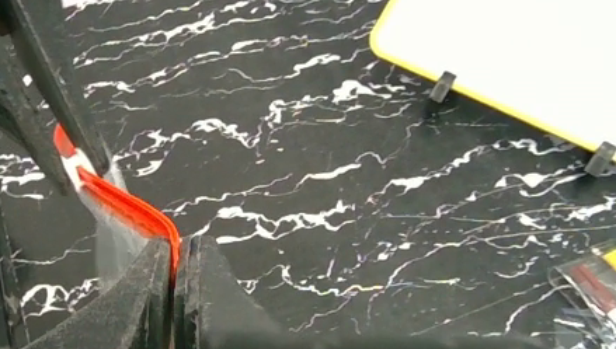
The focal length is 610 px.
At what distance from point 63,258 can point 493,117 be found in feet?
1.379

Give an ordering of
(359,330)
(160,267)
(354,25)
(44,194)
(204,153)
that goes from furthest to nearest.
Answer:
(354,25) > (204,153) > (44,194) > (359,330) > (160,267)

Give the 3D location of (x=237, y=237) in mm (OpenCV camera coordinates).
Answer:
(-59, 52, 502)

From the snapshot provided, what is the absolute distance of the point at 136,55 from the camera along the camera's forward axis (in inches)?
25.03

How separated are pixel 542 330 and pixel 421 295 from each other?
3.47 inches

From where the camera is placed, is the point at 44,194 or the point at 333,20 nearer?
the point at 44,194

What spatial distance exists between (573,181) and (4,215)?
49.8 centimetres

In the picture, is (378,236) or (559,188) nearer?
(378,236)

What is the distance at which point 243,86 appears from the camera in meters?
0.619

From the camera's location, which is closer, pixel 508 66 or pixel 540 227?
pixel 540 227

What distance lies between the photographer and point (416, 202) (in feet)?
1.784

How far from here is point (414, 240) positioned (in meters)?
0.518

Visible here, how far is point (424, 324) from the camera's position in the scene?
470 millimetres

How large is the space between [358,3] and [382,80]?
0.132 meters

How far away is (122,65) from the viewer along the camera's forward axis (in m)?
0.625

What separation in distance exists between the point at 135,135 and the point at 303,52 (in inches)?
8.16

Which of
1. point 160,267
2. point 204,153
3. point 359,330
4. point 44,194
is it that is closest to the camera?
point 160,267

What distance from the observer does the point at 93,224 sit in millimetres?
492

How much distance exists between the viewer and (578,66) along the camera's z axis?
58.0 cm

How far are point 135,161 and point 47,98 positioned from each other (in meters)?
0.340

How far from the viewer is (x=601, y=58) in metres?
0.577

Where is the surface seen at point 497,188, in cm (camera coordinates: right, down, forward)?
(16.2, 1.2, 56.2)

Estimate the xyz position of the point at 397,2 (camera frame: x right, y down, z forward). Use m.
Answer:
(0.086, -0.171, 0.624)
